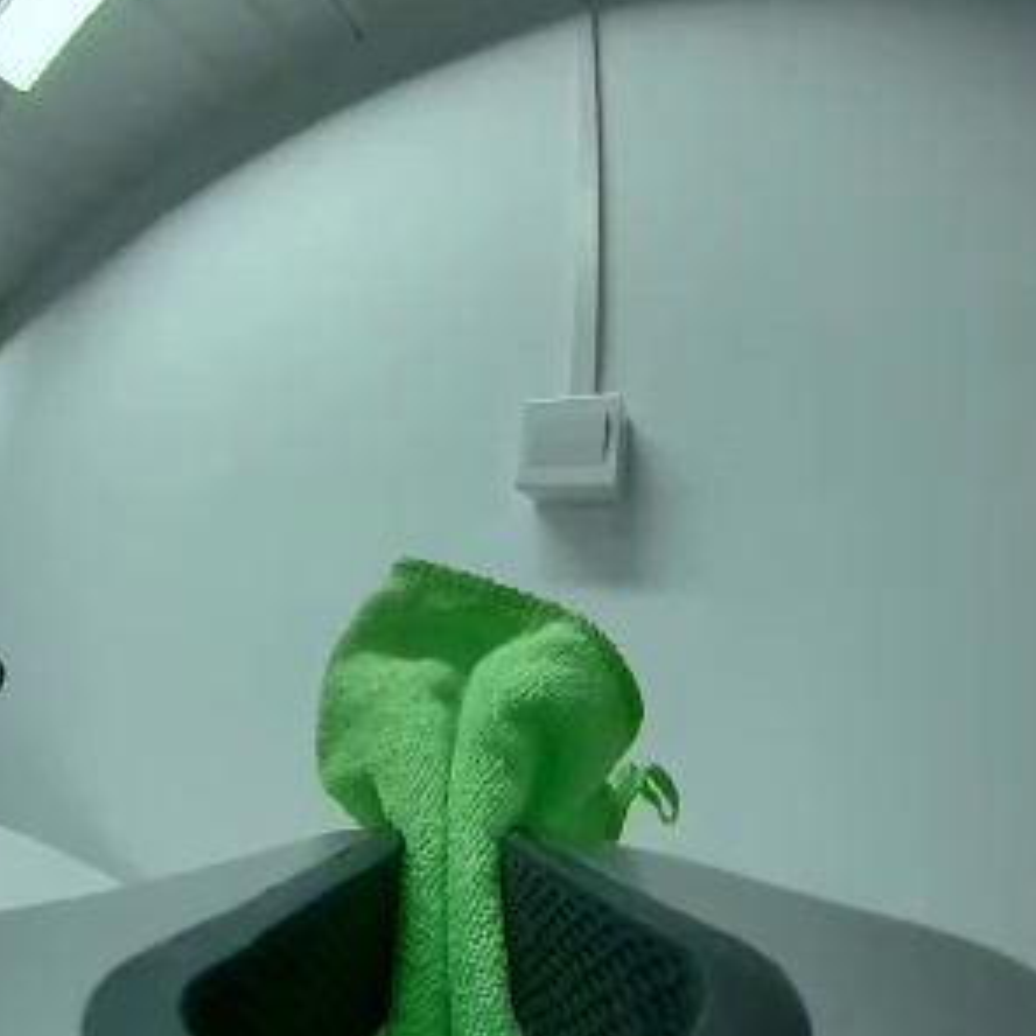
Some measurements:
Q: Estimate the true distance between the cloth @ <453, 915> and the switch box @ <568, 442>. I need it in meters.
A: 0.396
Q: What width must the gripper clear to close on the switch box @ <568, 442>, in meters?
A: 0.092
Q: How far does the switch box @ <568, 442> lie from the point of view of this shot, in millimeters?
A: 436
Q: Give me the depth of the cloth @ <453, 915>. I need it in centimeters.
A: 9.8
